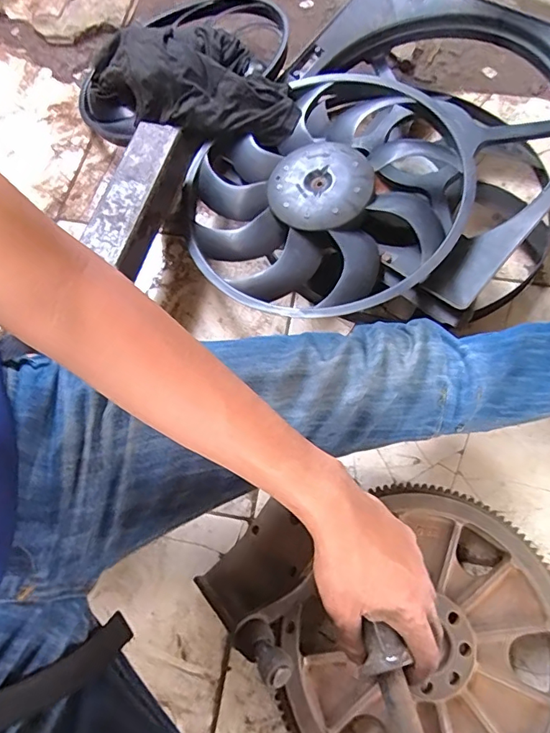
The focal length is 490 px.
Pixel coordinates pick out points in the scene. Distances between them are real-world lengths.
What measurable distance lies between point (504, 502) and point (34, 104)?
3.395ft

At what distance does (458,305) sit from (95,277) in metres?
0.46

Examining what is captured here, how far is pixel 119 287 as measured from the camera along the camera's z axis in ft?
1.02

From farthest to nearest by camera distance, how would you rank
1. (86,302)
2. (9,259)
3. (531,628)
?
(531,628), (86,302), (9,259)

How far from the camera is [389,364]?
1.528 feet

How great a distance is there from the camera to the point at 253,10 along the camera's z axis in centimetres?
88.4

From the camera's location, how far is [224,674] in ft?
1.84

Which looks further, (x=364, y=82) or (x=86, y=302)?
(x=364, y=82)

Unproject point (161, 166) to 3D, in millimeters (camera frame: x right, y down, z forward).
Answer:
(-149, -265, 646)

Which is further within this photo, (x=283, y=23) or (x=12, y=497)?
(x=283, y=23)

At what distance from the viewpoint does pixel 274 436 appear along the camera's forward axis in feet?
1.10

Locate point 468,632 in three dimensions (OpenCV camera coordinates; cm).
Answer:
(20.4, 27.9, 52.3)

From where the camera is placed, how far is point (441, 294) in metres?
0.62

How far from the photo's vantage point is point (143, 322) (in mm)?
310

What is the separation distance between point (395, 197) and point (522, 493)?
16.66 inches

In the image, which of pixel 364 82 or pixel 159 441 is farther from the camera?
pixel 364 82

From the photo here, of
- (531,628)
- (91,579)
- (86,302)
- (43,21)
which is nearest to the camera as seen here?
(86,302)

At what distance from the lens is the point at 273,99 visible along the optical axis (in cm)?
74.0

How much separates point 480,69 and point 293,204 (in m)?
0.56

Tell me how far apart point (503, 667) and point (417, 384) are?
31.2 centimetres

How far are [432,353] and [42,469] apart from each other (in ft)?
1.18

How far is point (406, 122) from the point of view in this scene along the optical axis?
2.574 ft

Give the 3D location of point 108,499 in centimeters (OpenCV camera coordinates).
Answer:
(-13.1, 10.4, 39.1)
